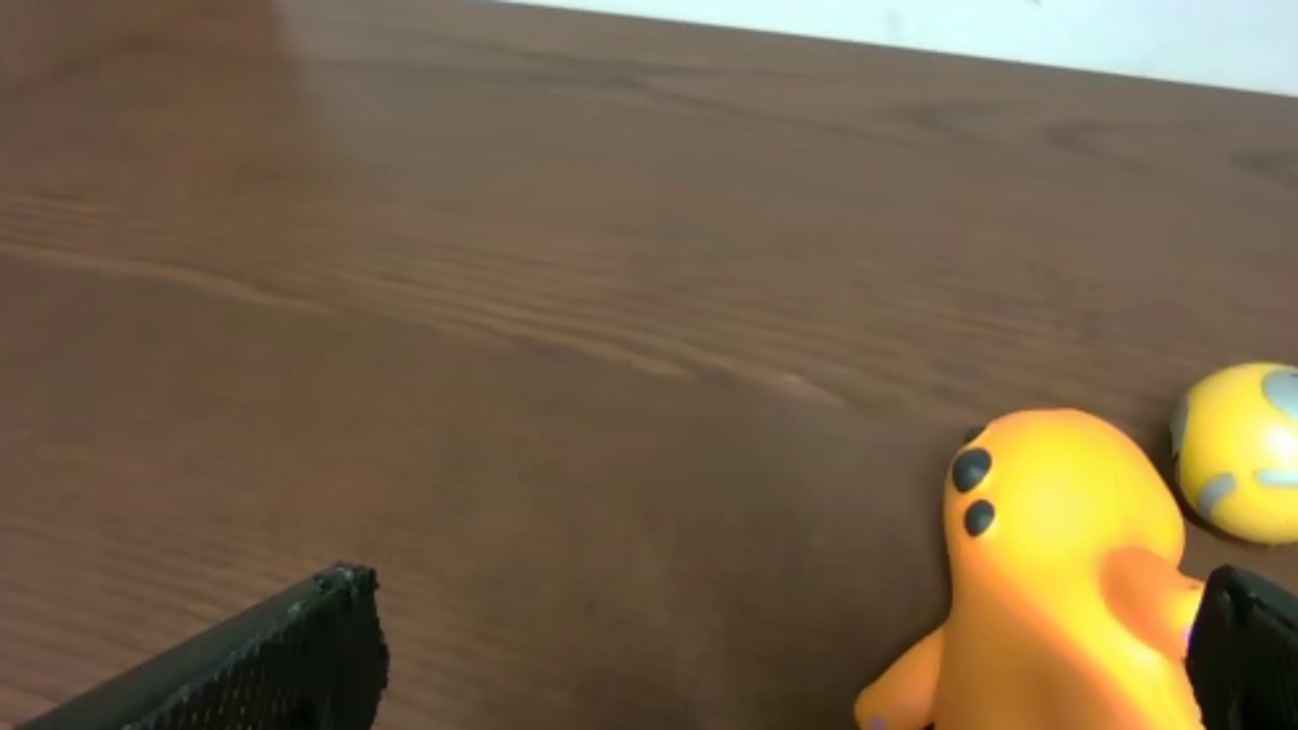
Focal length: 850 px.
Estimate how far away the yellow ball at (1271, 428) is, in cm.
26.9
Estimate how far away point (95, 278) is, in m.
0.373
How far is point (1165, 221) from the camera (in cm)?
43.6
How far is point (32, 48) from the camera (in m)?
0.515
